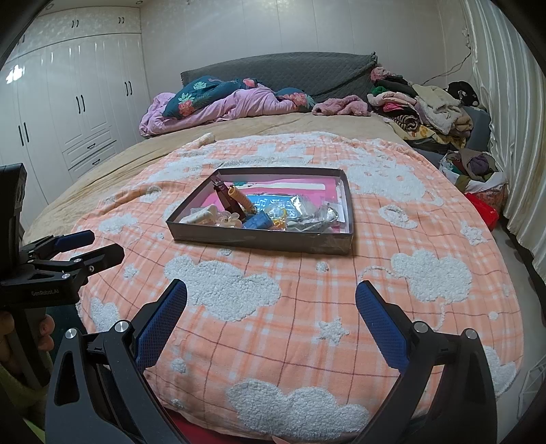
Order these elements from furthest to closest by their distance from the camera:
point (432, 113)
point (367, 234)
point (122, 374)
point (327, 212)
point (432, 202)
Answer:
1. point (432, 113)
2. point (432, 202)
3. point (367, 234)
4. point (327, 212)
5. point (122, 374)

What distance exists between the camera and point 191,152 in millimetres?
749

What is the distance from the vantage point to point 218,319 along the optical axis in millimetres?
230

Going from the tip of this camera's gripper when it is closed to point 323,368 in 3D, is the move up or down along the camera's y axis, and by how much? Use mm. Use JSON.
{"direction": "down", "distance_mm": 111}

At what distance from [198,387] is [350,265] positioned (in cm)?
25.0

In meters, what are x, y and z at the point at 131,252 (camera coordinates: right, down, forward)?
(-0.260, 0.052, 0.327)

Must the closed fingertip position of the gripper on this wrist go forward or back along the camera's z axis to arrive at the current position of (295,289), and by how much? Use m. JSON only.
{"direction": "forward", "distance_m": 0.129}

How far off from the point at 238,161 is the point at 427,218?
52.2cm

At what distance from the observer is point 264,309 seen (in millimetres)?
239

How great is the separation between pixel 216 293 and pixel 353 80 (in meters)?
2.17

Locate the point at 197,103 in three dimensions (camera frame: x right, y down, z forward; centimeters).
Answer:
(-58.0, -94.6, 137.4)

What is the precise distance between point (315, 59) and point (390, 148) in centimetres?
163.7

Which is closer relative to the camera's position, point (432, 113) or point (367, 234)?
point (367, 234)

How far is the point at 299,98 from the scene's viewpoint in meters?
1.40

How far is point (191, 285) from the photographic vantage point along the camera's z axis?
274 millimetres

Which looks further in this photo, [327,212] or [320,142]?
[320,142]

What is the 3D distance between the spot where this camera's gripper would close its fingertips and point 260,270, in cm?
16.1

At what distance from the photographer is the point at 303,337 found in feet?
0.67

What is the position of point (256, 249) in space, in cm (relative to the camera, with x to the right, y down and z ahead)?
(-2.2, 3.8, 31.6)

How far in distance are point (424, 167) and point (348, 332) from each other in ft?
1.94

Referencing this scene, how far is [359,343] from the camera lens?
18.6cm

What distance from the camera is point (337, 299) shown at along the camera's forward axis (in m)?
0.23

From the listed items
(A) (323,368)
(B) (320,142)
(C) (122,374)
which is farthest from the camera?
(B) (320,142)

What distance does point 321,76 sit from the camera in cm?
164.1

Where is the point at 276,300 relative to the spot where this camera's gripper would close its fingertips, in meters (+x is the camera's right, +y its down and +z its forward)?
(0.006, 0.057, 0.119)

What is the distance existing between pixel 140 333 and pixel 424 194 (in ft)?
1.77

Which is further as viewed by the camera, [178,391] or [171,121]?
[171,121]
